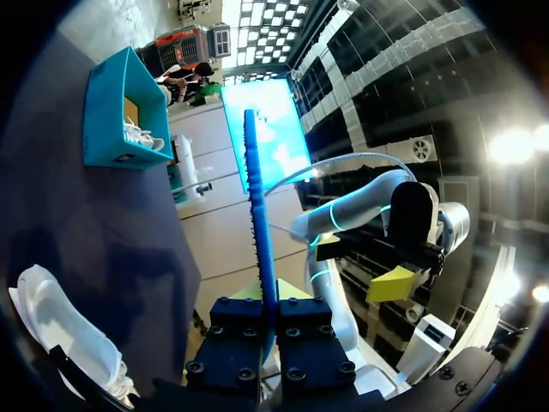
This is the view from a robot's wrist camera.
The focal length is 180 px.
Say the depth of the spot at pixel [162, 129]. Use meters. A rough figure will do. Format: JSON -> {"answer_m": 0.57}
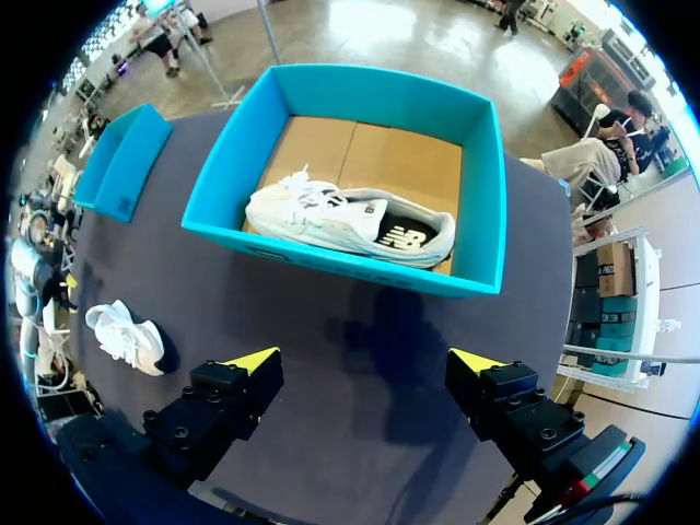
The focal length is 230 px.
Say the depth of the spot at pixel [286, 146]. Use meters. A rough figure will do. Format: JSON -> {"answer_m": 0.37}
